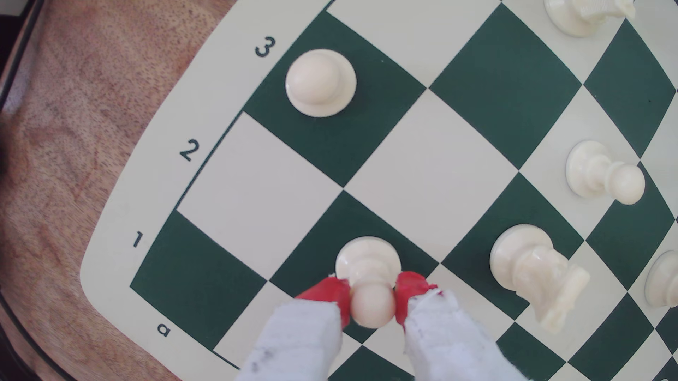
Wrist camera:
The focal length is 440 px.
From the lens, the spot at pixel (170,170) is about 0.120 metres away.
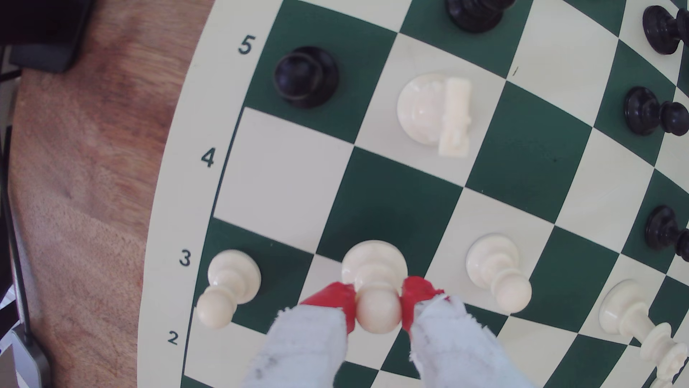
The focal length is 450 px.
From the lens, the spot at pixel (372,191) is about 0.138 metres away.
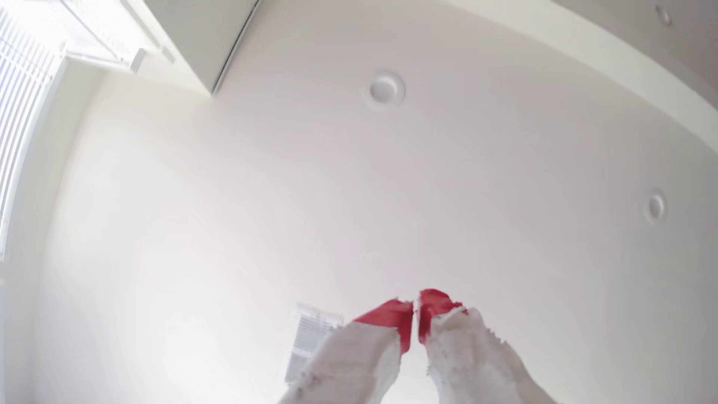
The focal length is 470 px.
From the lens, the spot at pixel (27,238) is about 0.907 metres away.
